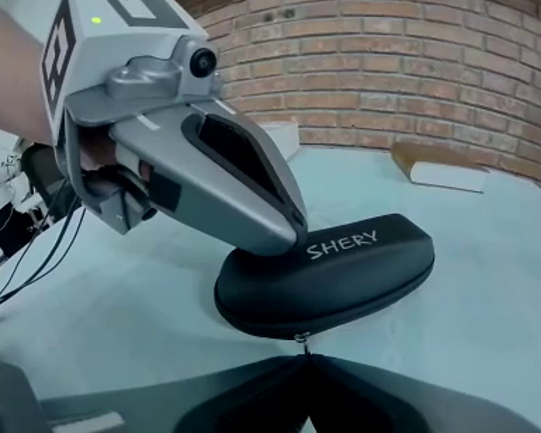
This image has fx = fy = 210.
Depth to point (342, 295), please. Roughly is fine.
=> Depth: 110 mm.
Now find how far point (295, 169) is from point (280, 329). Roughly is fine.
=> My estimate is 408 mm.
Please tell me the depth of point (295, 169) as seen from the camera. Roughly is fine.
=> Close to 477 mm.
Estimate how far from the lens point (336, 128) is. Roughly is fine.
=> Roughly 678 mm.
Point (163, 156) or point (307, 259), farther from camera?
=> Point (307, 259) is more distant.
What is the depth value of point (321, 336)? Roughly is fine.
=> Point (321, 336) sits about 127 mm away.
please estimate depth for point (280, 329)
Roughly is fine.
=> Somewhere near 110 mm.
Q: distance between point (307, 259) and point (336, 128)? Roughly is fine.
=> Close to 677 mm.
